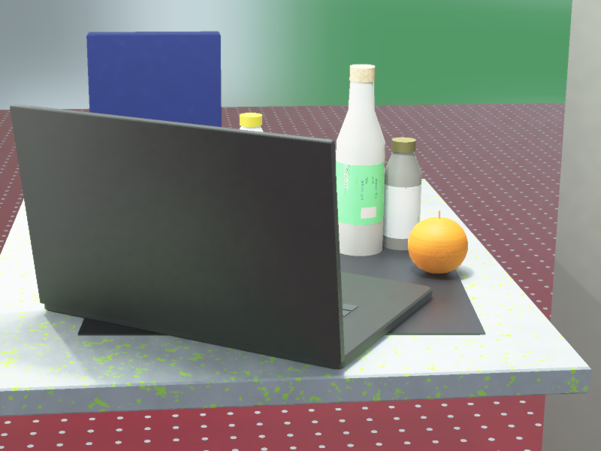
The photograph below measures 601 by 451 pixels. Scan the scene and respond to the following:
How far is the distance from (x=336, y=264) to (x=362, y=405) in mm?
1561

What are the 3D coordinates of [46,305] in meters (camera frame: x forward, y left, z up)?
(1.307, 0.272, -0.086)

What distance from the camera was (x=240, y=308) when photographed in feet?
3.884

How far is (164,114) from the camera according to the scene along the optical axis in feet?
12.029

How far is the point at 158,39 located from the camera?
141.84 inches

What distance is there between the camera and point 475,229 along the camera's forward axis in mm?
3954

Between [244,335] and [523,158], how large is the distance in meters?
3.916

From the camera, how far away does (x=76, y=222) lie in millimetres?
1241

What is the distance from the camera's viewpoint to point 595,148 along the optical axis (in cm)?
178.3

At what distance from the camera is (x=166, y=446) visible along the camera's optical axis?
2.432m

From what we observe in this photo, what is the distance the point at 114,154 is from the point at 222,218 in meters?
0.128

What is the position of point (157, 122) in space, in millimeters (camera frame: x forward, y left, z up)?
(1147, 135, 97)

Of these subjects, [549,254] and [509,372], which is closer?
[509,372]

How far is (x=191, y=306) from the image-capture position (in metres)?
1.212

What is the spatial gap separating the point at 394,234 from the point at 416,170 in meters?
0.086

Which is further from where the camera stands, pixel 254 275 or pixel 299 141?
pixel 254 275

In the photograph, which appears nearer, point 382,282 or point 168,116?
point 382,282
